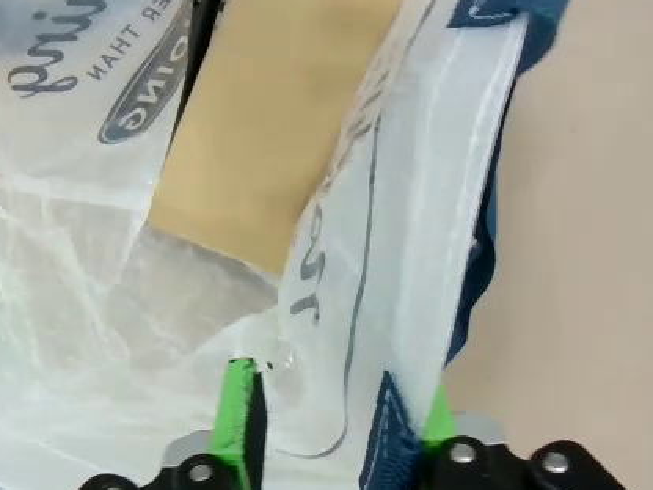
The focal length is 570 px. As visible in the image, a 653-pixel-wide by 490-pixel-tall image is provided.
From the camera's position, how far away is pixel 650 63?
0.339 metres

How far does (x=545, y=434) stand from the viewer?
393mm

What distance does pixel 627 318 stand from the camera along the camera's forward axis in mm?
371

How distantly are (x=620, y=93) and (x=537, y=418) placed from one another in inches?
9.29

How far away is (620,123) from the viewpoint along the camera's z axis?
1.149ft

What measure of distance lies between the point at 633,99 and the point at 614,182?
2.31 inches

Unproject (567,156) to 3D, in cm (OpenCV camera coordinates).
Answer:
(16.3, -5.9, 36.0)

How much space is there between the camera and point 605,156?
0.356 m

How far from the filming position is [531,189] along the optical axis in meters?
0.368

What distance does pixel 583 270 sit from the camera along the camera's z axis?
37.1 cm

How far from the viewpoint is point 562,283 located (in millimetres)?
375

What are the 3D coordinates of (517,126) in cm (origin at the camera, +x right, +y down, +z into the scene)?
(12.8, -7.8, 36.3)

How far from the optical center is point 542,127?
0.360 metres

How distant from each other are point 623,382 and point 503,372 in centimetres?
9.6

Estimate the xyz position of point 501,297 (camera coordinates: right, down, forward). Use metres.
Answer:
(0.121, 0.036, 0.383)
